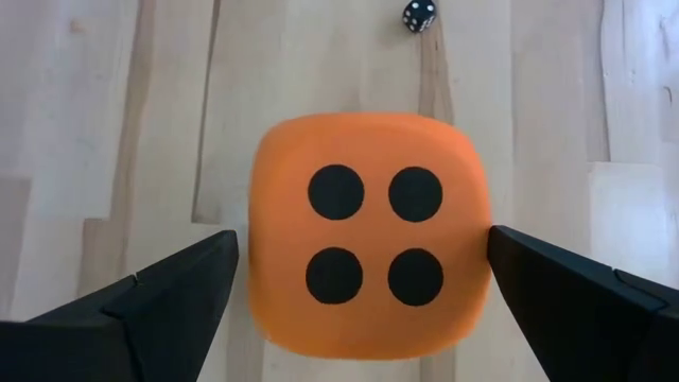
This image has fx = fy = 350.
> what side of the small black die at <414, 17> is the gripper on, horizontally speaking, in this image?
left
> For the small black die at <414, 17> to reach the orange-red die at <371, 210>, which vertical direction in the image does it need to move?
down
> Which is true of the orange-red die at <371, 210> compared with the small black die at <414, 17>: it is farther from the camera, or it is closer to the camera?
closer
